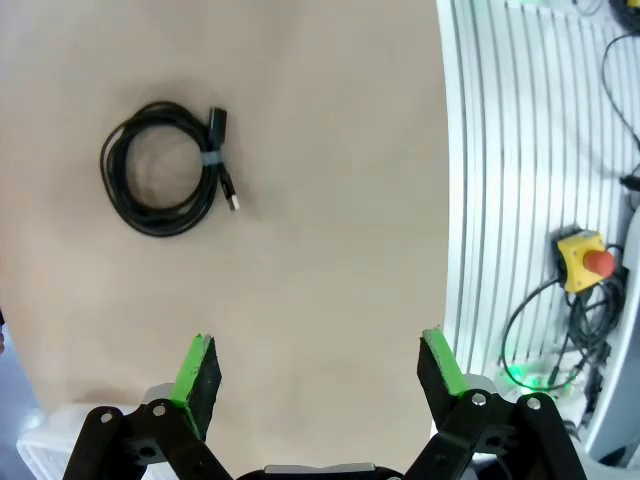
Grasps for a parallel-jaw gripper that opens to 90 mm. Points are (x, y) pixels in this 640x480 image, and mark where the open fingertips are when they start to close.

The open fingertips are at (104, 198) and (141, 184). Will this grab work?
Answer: Yes

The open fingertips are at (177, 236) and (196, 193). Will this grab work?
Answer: No

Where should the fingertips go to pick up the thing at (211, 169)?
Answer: [[172, 193], [181, 246]]

